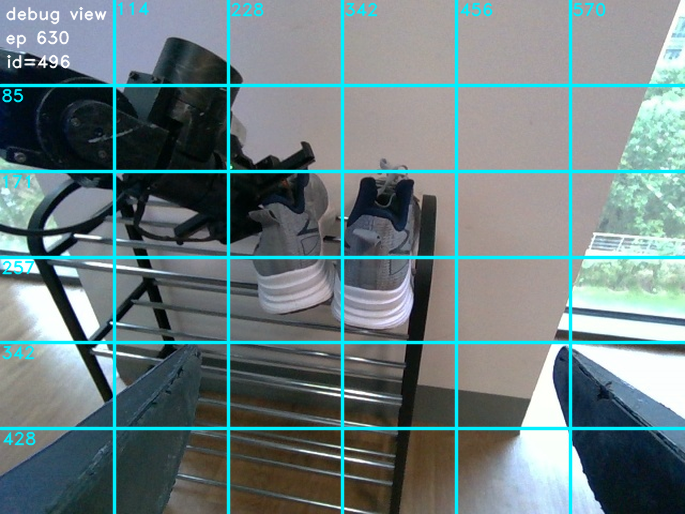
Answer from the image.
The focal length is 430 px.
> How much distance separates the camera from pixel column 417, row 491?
807 mm
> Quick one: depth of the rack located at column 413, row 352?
507 mm
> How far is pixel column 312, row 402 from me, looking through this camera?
968 mm
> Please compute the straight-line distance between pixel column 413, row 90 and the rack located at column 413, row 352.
332 mm
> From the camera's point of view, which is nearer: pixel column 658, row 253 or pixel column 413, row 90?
Pixel column 413, row 90
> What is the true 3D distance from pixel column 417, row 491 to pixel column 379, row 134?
659 mm
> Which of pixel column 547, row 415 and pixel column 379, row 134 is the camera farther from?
Pixel column 547, row 415
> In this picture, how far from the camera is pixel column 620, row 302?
1186 mm
